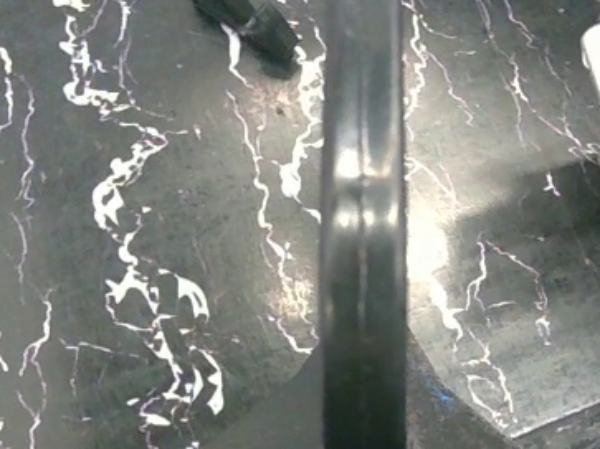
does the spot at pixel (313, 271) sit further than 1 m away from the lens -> No.
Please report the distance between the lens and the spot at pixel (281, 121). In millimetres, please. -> Depth: 442 mm.
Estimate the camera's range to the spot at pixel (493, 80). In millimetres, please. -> Close to 450 mm.
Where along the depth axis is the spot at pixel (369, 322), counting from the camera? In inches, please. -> 2.5 in.
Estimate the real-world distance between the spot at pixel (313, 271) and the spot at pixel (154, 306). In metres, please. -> Roughly 0.091 m in a straight line.
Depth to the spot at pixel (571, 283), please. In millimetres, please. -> 413 mm from the camera.
